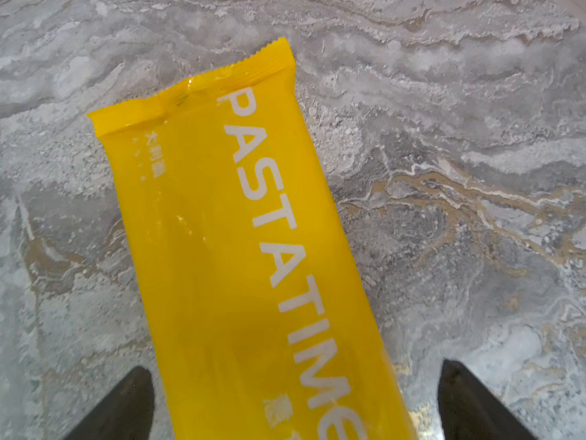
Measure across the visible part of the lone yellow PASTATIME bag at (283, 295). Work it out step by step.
Actual span ~ 8.2 cm
Edges: (152, 337), (358, 272)
Span in the image = sqrt((358 - 152)**2 + (337 - 272)**2) = 216 px
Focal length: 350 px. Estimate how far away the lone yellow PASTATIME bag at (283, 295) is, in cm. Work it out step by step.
Distance = focal length * actual span / span in the image = 350 * 8.2 / 216 = 13.3 cm
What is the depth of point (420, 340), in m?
0.145
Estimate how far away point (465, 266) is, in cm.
14.9
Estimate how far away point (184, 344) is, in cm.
13.0
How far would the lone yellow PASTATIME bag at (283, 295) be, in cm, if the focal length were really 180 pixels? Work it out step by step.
Distance = focal length * actual span / span in the image = 180 * 8.2 / 216 = 6.8 cm
